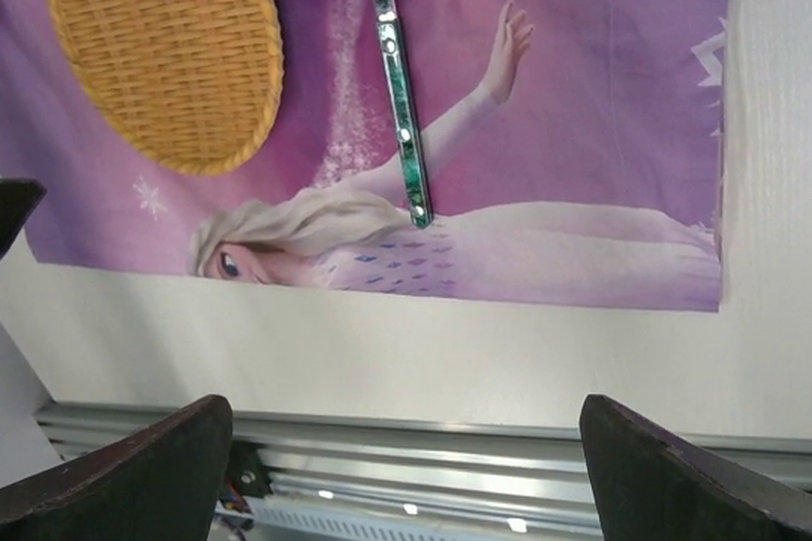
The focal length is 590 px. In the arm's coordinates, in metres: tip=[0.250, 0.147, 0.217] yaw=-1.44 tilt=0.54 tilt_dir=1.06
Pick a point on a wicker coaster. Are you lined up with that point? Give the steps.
Wicker coaster: at (171, 42)
Where the gripper would land: (578, 176)
Error right in the image ≈ -0.258 m
Error up in the image ≈ 0.049 m
Image right, in the arm's axes = (cos(yaw), sin(yaw)) = (cos(-1.44), sin(-1.44)) = (0.130, -0.991)
Image up, in the arm's axes = (-sin(yaw), cos(yaw)) = (0.991, 0.130)
Move = error right * image right + error up * image up = -0.258 * (0.130, -0.991) + 0.049 * (0.991, 0.130) = (0.015, 0.262) m
Target = tip + move = (0.250, 0.147) + (0.015, 0.262) = (0.265, 0.409) m
Distance to move = sqrt(0.015^2 + 0.262^2) = 0.262 m
Lined up (within 0.02 m)? 0.262 >= 0.02, so no
